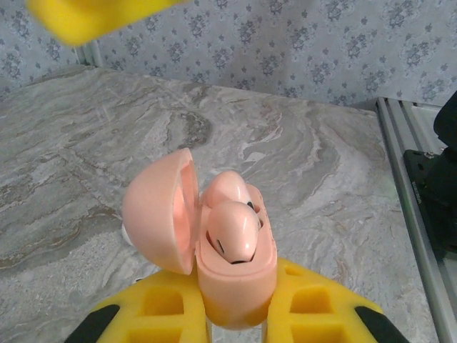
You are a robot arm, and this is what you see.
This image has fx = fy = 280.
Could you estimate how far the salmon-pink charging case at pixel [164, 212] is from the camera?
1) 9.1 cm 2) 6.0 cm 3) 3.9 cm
2
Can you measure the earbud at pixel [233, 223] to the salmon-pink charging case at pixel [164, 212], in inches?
0.6 in
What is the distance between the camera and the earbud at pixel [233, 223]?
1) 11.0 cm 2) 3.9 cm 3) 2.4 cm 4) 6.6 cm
4
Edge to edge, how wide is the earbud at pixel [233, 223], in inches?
0.5 in
